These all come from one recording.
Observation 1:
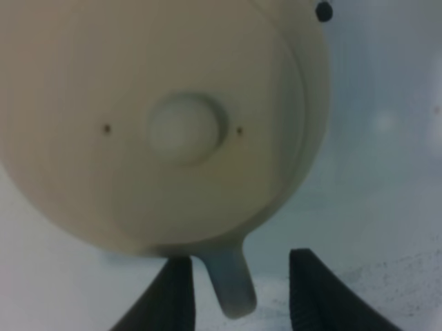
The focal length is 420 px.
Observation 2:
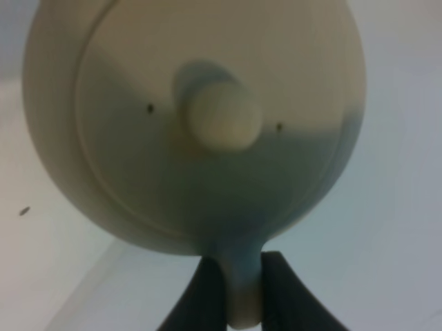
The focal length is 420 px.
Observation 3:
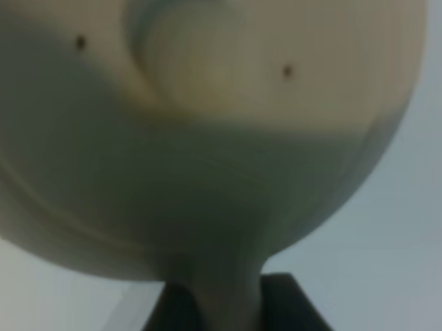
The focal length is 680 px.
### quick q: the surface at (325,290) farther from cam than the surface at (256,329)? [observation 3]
Yep.

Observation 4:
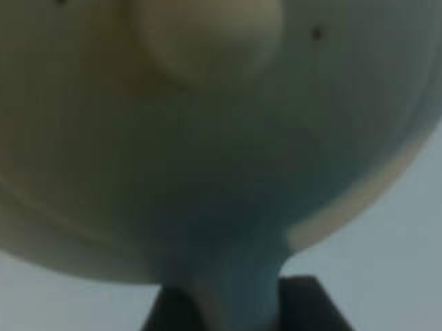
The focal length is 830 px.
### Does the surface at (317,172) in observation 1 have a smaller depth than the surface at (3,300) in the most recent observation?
Yep.

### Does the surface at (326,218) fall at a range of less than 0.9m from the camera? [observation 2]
Yep.

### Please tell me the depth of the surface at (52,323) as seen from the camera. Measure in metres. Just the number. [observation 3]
0.439

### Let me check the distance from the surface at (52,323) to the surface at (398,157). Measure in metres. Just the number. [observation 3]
0.241

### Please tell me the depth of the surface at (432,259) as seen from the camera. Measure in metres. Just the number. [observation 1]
0.210

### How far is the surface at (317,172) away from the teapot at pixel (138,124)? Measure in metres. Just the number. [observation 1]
0.108

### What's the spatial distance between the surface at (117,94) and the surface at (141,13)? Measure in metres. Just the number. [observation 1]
0.017

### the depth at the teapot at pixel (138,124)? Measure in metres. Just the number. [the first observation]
0.089

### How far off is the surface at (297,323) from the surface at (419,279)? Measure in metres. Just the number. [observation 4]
0.358

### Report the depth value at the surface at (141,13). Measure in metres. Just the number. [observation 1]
0.083

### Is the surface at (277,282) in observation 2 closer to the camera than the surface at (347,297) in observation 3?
Yep.

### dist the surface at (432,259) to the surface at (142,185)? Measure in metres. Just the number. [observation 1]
0.173

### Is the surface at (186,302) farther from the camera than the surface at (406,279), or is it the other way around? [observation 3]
surface at (406,279)

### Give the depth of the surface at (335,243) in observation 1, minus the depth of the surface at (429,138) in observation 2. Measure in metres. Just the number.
-0.149

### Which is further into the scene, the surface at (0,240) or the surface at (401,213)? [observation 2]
surface at (401,213)

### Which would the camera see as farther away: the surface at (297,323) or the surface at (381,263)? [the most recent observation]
surface at (381,263)

